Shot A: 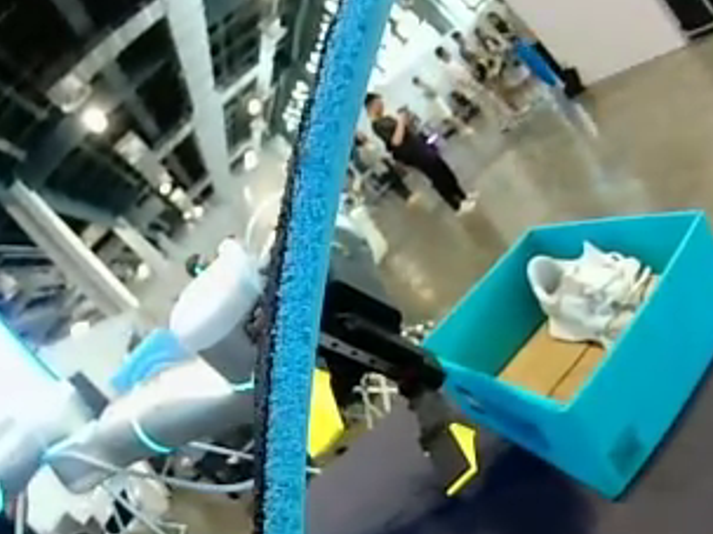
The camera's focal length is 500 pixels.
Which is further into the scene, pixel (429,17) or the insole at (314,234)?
pixel (429,17)
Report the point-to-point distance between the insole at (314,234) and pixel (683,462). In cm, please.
51
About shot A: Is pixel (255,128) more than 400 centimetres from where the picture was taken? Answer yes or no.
yes
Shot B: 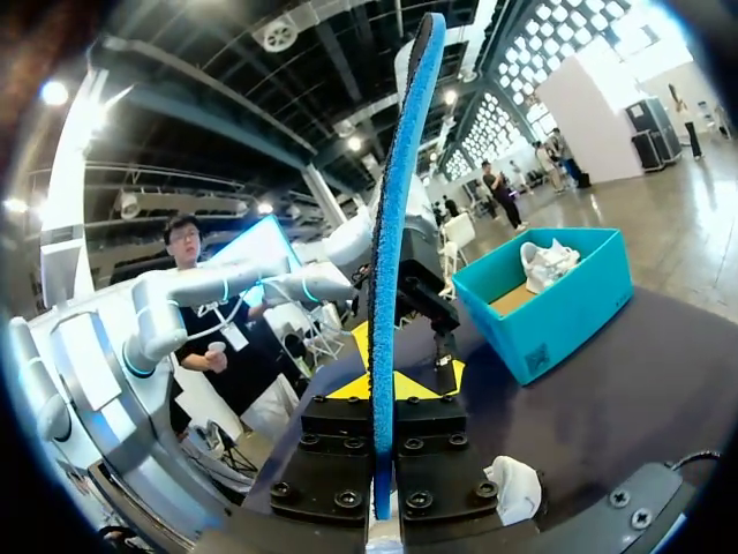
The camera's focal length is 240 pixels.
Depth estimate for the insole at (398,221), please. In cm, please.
6
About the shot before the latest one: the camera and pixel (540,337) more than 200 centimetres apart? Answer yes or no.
no
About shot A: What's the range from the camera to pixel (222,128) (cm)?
689
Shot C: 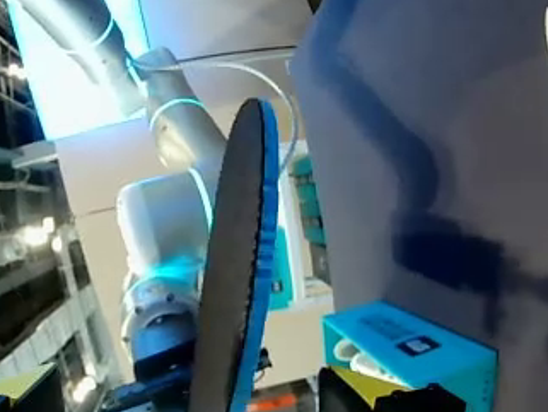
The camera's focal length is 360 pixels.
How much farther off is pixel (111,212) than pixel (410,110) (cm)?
153
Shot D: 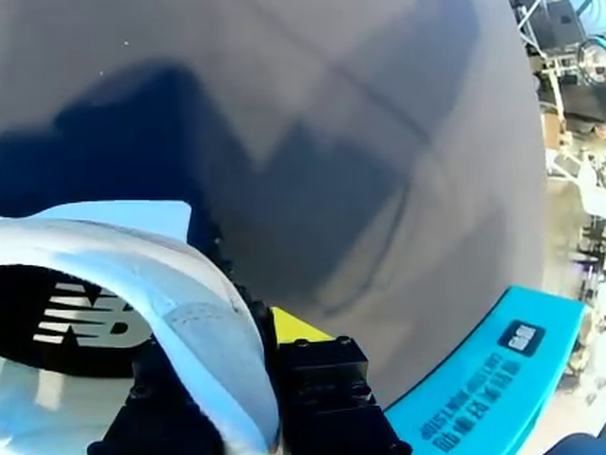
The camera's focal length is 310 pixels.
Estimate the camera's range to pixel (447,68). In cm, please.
25
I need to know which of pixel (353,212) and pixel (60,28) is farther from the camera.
pixel (353,212)
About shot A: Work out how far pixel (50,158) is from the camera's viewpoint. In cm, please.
564
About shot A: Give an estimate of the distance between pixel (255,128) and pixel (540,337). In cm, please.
693
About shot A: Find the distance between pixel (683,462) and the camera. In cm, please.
39
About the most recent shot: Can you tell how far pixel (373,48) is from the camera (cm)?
20
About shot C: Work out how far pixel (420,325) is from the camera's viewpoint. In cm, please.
54
